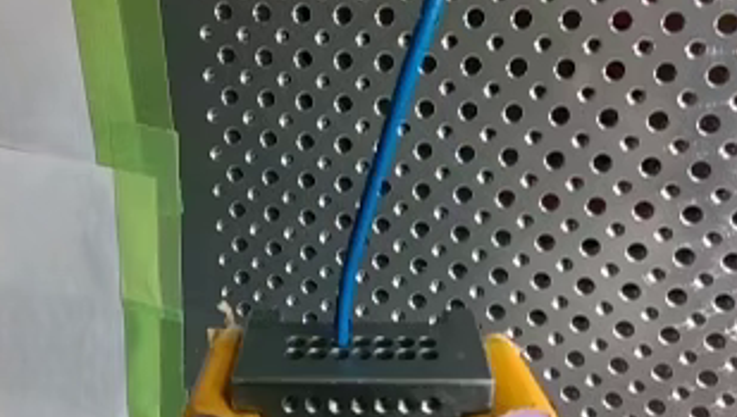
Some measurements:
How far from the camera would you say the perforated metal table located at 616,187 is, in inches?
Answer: Approximately 12.9 in.
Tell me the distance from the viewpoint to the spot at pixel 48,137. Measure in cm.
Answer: I'd say 40.4 cm.
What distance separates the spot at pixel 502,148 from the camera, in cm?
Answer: That's 33.5 cm.
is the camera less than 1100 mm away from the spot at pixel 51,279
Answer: Yes.
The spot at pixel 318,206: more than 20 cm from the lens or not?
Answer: Yes.
